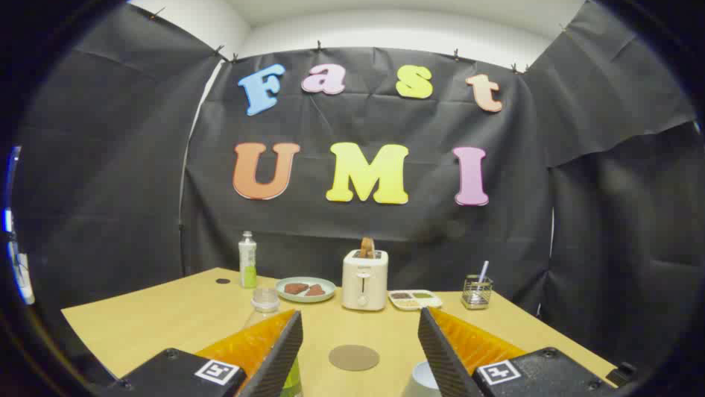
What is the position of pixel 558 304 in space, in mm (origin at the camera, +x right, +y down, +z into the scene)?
(948, 532, 675)

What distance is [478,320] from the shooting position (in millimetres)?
476

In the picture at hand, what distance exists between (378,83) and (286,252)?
0.989 m

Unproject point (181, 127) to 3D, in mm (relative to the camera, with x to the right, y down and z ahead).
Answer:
(-800, -402, 857)

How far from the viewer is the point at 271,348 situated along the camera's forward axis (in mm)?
89

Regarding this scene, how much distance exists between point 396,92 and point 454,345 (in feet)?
3.858

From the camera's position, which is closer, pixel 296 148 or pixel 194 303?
pixel 194 303

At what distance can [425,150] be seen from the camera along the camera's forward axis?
1004 millimetres

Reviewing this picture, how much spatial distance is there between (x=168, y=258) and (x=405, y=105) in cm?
132.7

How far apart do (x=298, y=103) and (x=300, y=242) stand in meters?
0.753

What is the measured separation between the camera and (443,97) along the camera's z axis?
1.019 metres

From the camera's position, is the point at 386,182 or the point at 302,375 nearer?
the point at 302,375

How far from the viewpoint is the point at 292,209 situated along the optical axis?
0.977m

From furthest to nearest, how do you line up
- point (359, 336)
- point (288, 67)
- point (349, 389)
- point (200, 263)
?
point (288, 67), point (200, 263), point (359, 336), point (349, 389)

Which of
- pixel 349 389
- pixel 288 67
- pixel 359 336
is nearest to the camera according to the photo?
pixel 349 389

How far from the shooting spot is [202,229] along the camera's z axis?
92.1 cm

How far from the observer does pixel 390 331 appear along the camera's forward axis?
451 mm

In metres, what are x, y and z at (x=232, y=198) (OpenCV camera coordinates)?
(-0.530, -0.008, 0.964)

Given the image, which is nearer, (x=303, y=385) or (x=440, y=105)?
(x=303, y=385)

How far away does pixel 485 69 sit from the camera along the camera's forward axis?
101.1 cm

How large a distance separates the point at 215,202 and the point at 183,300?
0.579 metres

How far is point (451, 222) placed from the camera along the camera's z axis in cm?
94.2

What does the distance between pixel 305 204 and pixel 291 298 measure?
473mm
